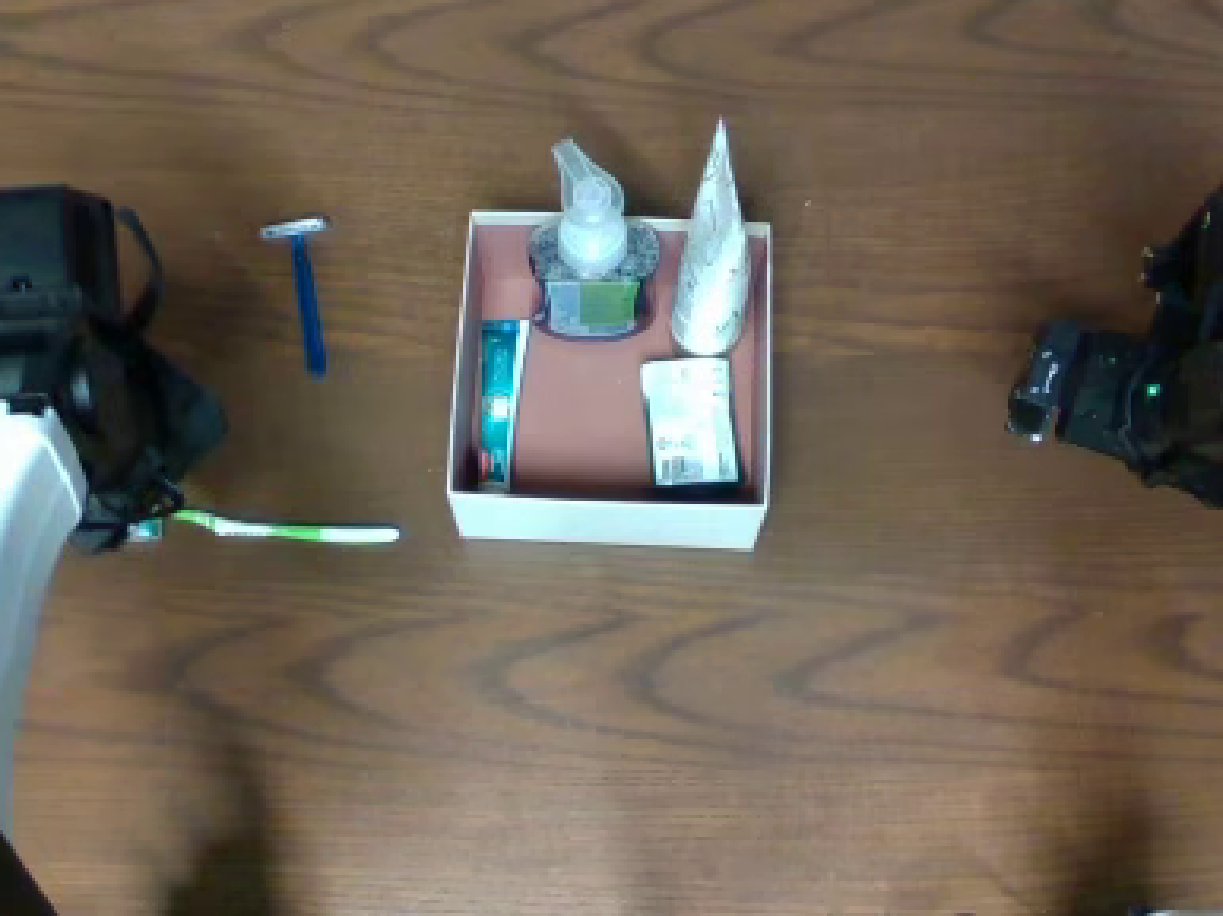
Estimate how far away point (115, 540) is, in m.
0.762
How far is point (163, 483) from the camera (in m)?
0.745
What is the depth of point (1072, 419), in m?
0.774
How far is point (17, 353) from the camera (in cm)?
55.9
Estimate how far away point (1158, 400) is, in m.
0.732
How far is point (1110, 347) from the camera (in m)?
0.777
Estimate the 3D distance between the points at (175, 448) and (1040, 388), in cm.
46.5
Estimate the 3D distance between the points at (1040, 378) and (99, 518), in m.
0.507
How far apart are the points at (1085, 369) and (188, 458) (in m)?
0.476
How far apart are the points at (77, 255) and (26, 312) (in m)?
0.039
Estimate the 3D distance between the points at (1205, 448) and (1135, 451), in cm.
7.1
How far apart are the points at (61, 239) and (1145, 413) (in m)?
0.534
